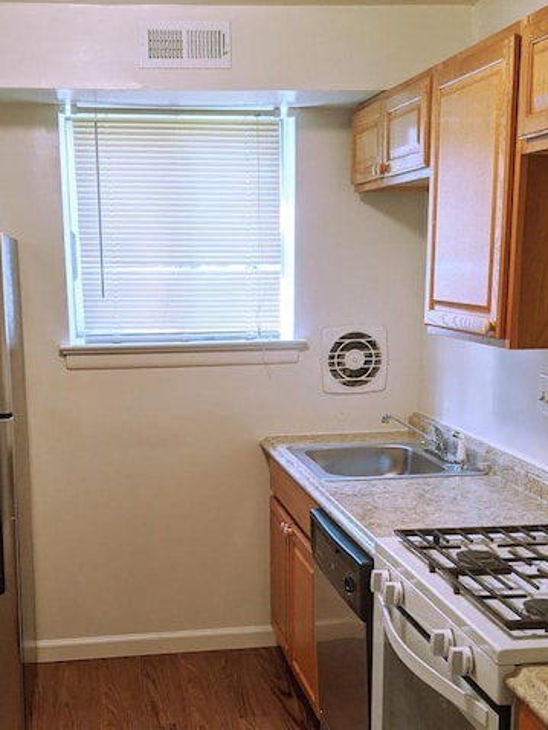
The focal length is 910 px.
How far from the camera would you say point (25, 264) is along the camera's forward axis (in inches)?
134

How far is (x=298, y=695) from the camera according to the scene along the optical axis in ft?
10.8

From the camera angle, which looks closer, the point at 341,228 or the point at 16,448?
the point at 16,448

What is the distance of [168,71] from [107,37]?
8.7 inches

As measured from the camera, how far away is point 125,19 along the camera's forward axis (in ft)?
10.2

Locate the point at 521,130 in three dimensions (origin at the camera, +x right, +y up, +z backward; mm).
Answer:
(567, 533, -2219)

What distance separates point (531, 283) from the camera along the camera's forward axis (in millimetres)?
2271

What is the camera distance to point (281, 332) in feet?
12.1

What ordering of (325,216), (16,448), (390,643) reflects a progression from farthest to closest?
(325,216), (16,448), (390,643)

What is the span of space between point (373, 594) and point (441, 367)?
4.86 feet

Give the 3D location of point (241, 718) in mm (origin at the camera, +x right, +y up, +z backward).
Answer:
(-111, -1252, -3129)

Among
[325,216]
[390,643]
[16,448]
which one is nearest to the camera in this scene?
[390,643]

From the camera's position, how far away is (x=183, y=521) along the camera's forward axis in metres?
3.62

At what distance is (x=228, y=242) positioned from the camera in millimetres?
3630

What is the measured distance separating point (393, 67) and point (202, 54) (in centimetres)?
65

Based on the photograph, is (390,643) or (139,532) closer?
(390,643)

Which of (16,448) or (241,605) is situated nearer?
(16,448)

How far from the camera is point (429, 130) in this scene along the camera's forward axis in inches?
110

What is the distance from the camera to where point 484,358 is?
312cm

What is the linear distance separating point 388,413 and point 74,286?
1.35 m

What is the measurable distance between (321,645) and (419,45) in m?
2.02

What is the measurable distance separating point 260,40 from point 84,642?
234 cm

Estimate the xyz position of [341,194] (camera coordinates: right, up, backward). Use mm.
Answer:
(255, 650, -3652)
